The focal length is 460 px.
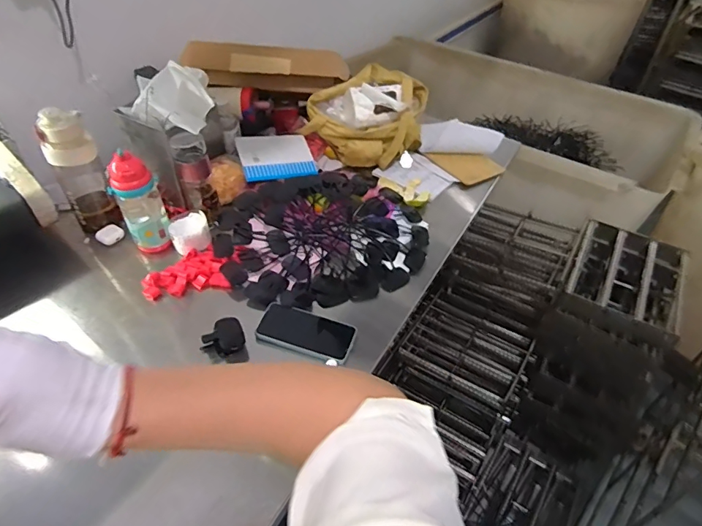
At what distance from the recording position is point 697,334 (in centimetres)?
127.0

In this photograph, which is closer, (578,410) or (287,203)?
(287,203)

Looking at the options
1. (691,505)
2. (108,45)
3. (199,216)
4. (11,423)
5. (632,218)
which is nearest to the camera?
(11,423)

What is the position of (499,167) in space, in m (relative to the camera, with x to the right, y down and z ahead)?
(0.367, -0.235, 1.133)

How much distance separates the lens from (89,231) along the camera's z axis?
941 mm

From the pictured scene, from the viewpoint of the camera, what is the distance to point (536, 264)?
3.900ft

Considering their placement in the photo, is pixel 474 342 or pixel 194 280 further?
pixel 474 342

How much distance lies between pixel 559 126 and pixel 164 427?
1.854 metres

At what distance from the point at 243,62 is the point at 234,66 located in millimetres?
26

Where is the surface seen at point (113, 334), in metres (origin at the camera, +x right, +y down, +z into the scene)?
(-0.414, 0.124, 0.802)

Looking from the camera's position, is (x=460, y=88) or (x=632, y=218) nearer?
(x=632, y=218)

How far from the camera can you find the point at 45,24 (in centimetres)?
91.3

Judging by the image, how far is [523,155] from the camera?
1.376m

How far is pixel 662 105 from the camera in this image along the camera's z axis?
5.349ft

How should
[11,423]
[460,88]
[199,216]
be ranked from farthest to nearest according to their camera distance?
[460,88]
[199,216]
[11,423]

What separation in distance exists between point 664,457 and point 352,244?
848mm

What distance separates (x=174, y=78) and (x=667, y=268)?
48.42 inches

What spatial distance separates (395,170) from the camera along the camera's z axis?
43.93 inches

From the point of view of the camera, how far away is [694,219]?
52.10 inches

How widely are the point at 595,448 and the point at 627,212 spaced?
67.9 centimetres

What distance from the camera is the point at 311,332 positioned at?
77.5 centimetres

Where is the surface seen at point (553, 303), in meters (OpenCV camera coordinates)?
(0.521, 0.105, 1.184)

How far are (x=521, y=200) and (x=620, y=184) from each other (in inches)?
10.76
